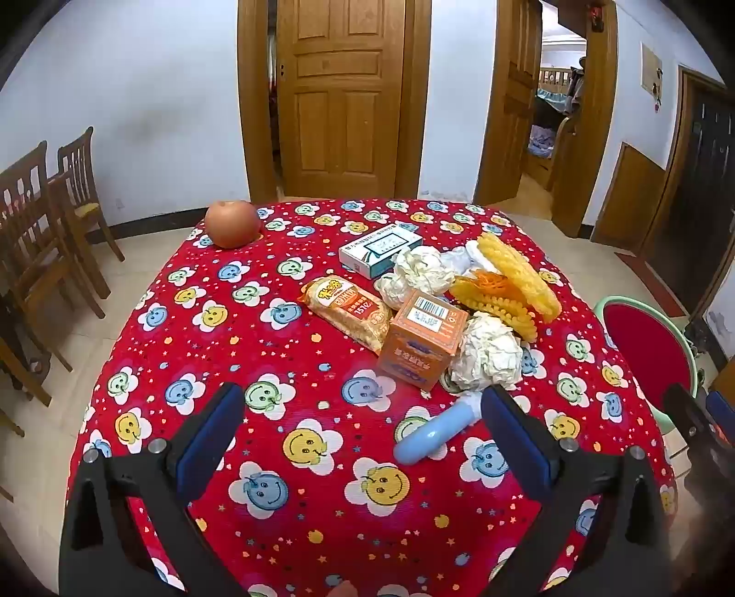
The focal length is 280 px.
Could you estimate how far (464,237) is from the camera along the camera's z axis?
379 mm

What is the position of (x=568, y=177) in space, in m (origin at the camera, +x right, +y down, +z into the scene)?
(1.589, -0.978, 1.598)

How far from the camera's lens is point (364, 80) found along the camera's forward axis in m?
1.258

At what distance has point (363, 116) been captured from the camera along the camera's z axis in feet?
4.660

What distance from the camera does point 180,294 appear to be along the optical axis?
0.881 ft

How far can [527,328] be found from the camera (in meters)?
0.199

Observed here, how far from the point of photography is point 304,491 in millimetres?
141

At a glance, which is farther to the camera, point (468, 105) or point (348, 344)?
point (468, 105)

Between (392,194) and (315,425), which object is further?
(392,194)

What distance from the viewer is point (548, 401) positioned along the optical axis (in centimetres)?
18.7

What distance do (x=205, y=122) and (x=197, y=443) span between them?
171.2 centimetres

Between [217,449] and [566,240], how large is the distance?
7.341 ft

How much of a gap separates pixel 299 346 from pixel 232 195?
1.606m

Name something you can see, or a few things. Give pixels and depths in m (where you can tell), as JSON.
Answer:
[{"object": "yellow foam net", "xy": [517, 280]}, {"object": "orange carton", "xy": [425, 342], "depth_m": 0.168}, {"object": "white-teal box", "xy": [379, 248], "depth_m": 0.305}, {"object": "red smiley-flower tablecloth", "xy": [294, 427], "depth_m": 0.175}, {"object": "snack wrapper", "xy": [349, 310], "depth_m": 0.234}, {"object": "apple", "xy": [232, 224], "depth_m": 0.322}]

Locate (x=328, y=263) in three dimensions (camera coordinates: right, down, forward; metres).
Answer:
(-0.041, -0.046, 0.317)

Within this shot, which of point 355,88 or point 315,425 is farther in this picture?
point 355,88

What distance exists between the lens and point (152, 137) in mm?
1118

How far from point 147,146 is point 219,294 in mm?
1766
